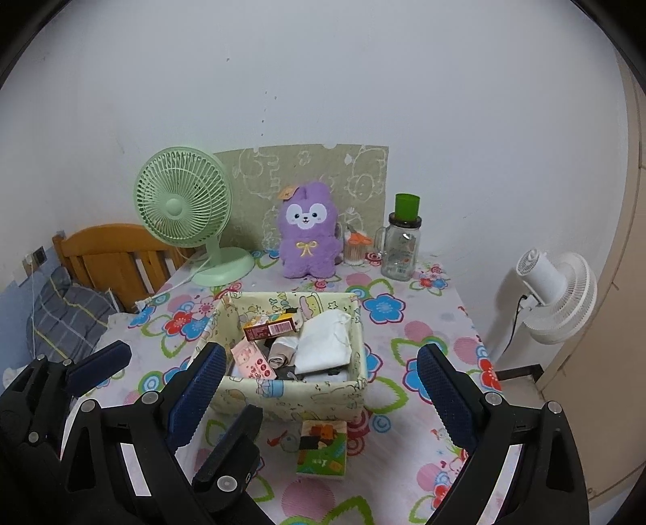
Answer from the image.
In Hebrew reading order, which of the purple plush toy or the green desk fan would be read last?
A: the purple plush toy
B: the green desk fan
B
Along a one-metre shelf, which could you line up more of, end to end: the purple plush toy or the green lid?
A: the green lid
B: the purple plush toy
A
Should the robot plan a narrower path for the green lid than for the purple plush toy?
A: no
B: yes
B
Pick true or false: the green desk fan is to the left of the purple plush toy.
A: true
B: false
A
